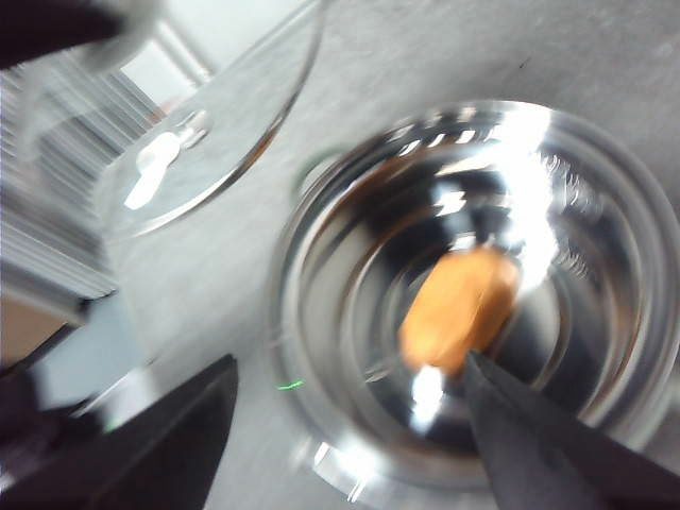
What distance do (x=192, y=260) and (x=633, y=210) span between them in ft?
1.441

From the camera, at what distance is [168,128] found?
669 millimetres

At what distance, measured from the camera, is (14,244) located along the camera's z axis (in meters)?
1.387

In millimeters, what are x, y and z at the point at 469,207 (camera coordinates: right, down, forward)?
(89, -34, 355)

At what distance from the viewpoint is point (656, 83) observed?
1.401 feet

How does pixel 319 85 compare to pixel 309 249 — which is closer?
pixel 309 249

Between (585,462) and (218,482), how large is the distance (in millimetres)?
412

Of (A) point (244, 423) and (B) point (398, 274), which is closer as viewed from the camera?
(B) point (398, 274)

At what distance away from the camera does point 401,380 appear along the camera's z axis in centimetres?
35.4

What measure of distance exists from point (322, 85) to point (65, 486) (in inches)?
22.59

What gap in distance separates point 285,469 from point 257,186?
0.305 m

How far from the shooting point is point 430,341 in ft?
0.982

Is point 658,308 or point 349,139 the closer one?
point 658,308

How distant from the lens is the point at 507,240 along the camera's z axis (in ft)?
1.167

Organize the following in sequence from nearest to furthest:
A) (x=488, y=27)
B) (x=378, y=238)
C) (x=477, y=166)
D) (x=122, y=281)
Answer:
1. (x=477, y=166)
2. (x=378, y=238)
3. (x=488, y=27)
4. (x=122, y=281)

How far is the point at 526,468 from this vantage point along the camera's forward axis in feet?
0.295

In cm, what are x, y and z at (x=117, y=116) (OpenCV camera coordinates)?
(-65.3, -38.7, 136.1)

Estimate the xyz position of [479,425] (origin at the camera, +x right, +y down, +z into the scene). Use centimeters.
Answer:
(3.0, 4.0, 11.2)

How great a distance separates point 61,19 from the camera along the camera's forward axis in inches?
9.29

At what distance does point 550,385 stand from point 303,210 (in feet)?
0.670

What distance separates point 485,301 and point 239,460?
0.872 ft

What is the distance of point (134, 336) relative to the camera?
1.741 feet

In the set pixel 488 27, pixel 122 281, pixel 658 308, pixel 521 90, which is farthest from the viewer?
pixel 122 281
